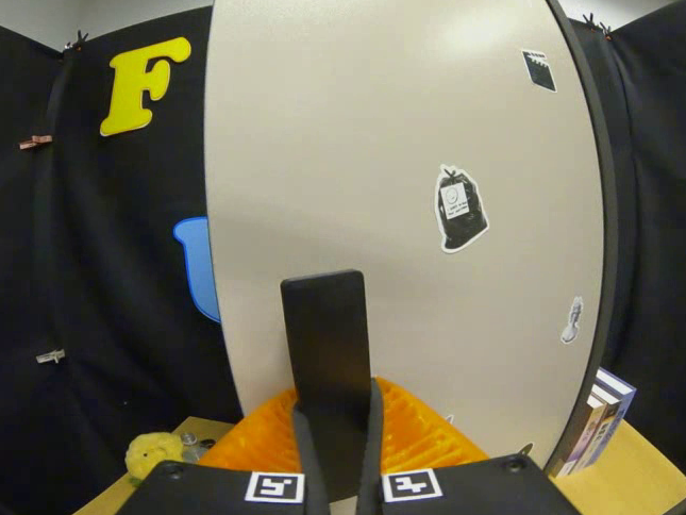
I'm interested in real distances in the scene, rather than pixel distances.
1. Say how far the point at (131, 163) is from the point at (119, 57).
about 38.9 centimetres
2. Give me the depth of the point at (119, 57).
about 67.3 centimetres
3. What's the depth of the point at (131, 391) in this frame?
about 74.2 centimetres
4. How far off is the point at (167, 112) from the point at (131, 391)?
about 83.0 centimetres
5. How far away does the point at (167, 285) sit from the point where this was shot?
about 76.8 centimetres
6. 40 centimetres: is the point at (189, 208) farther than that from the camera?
yes
